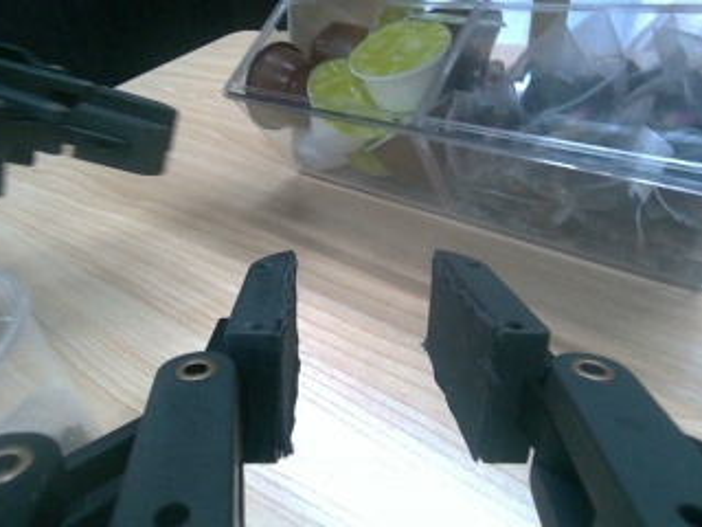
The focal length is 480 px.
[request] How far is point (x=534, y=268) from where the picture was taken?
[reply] 25.1 cm
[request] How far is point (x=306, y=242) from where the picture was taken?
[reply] 29.0 cm
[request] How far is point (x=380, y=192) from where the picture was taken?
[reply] 31.2 cm
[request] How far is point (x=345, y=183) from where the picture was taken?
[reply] 32.7 cm
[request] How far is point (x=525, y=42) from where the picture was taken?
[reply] 24.6 cm
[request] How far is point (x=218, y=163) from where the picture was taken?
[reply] 38.3 cm
